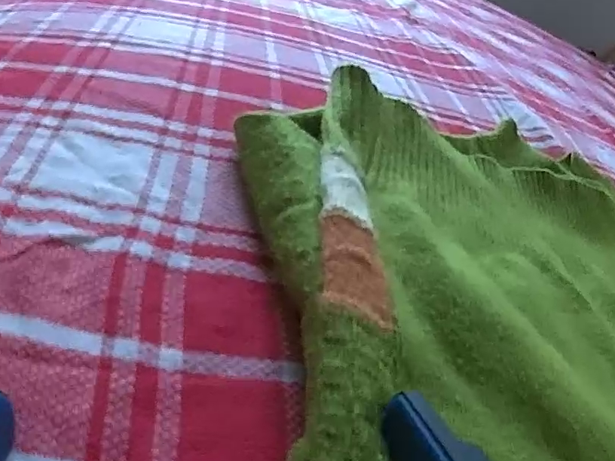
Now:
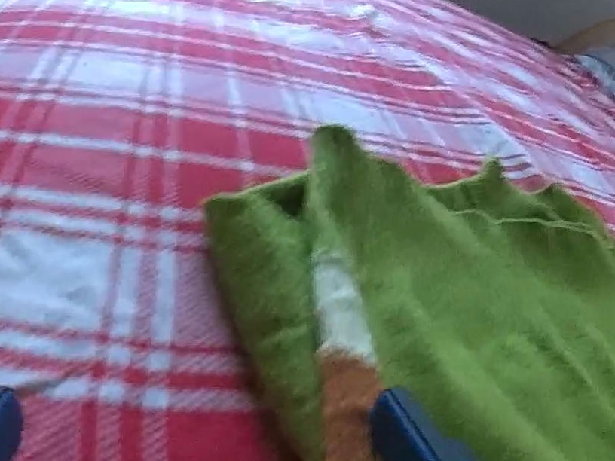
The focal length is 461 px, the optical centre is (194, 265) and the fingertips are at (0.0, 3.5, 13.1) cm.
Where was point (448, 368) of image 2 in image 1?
[445, 255]
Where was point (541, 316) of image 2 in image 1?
[544, 246]
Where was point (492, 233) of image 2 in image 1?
[501, 177]
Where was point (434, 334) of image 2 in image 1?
[434, 233]
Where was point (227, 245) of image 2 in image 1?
[251, 150]
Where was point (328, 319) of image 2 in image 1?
[330, 188]
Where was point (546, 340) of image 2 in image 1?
[548, 264]
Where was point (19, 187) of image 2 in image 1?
[76, 105]
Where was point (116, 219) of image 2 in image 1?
[158, 132]
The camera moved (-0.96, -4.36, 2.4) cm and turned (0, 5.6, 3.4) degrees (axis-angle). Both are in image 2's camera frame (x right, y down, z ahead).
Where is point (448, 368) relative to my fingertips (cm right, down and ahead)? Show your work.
Match in image 1: (445, 255)
Lens distortion: too large to triangulate
Estimated depth ~ 14.3 cm
Right of the camera ~ 9.0 cm
Down from the camera ~ 3.7 cm
From the fingertips = (right, down, depth) - fingertips = (9.0, 3.7, 14.3) - (0.0, 3.5, 13.1) = (9.0, 0.2, 1.2) cm
Between the fingers? no
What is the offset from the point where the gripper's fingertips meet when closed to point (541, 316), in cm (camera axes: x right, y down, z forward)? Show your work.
Match in image 1: (544, 246)
Lens distortion: too large to triangulate
Estimated depth ~ 17.5 cm
Right of the camera ~ 16.8 cm
Down from the camera ~ 2.5 cm
From the fingertips = (right, down, depth) - fingertips = (16.8, 2.5, 17.5) - (0.0, 3.5, 13.1) = (16.8, -1.0, 4.4) cm
Between the fingers? no
